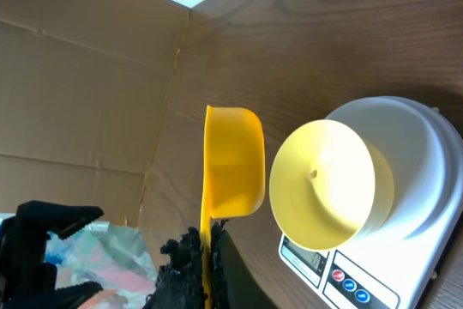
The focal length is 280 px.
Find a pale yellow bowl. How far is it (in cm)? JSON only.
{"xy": [331, 178], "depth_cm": 27.7}
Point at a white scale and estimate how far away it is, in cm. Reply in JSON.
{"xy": [373, 274], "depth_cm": 25.3}
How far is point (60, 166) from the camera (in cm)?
91.4
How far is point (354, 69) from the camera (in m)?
0.331
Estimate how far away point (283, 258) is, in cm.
36.3
